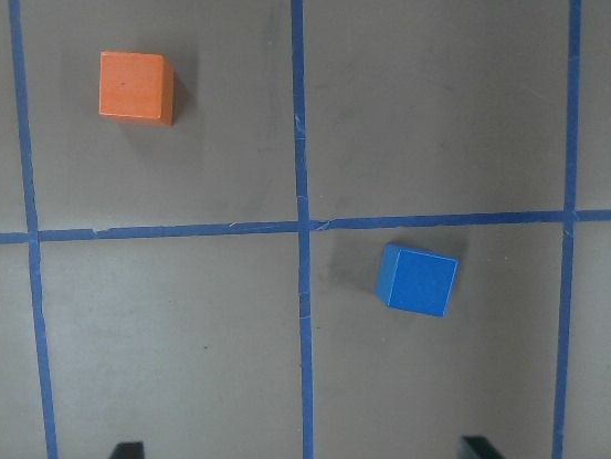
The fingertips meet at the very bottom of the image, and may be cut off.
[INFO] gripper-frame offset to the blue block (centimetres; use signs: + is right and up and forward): (11, 2, 26)
